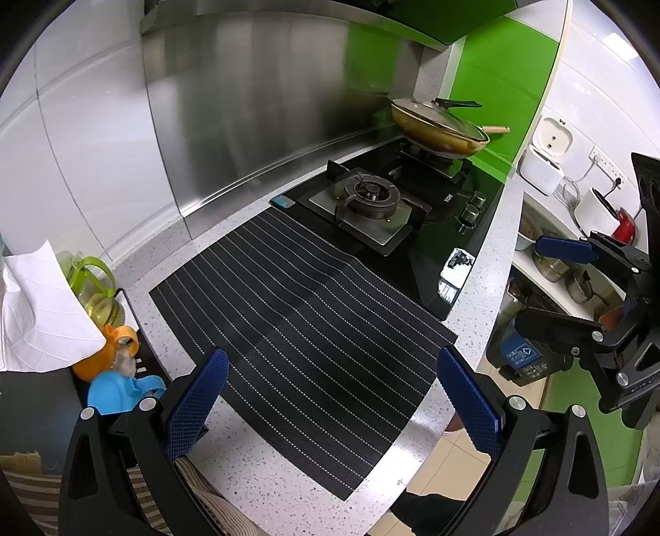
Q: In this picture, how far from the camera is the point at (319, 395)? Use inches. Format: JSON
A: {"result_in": 12.0}
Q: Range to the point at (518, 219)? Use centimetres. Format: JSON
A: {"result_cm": 62.2}
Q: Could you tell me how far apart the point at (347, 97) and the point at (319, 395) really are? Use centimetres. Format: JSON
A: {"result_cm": 65.7}
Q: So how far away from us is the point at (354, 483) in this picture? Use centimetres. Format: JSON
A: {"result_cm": 23.8}
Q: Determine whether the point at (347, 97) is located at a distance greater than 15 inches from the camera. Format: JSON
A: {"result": true}
